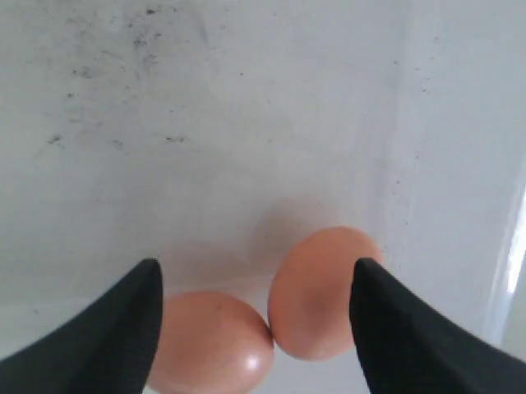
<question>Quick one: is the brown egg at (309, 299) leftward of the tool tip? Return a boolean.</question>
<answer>false</answer>
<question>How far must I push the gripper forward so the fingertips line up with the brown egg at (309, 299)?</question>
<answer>Along the tool axis, the brown egg at (309, 299) sits beyond the tool tip by 1.2cm.</answer>
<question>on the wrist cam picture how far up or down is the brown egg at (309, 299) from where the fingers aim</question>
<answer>On the wrist cam picture, the brown egg at (309, 299) is away from where the fingers aim, vertically, by 1.3cm down.</answer>
